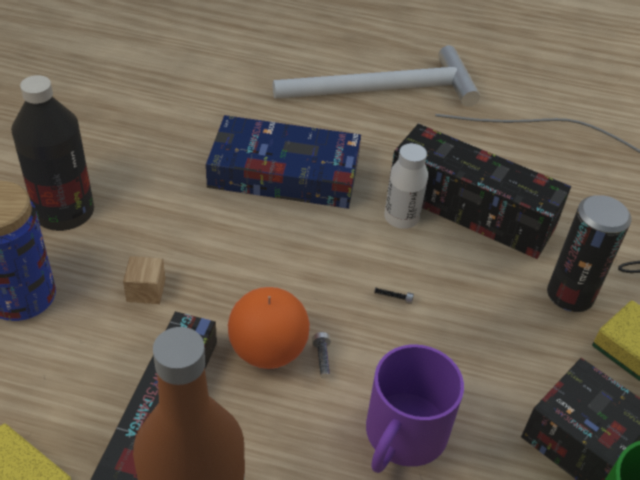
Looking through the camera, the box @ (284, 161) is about 1.014 metres away.
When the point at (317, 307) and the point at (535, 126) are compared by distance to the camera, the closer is the point at (317, 307).
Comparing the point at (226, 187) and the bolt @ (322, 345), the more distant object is the point at (226, 187).
